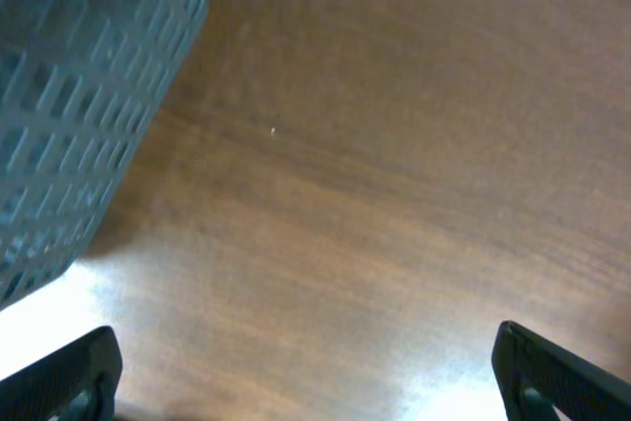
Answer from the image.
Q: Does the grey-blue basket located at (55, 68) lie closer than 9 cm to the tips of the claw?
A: no
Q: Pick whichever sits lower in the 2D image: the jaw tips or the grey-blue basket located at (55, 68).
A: the jaw tips
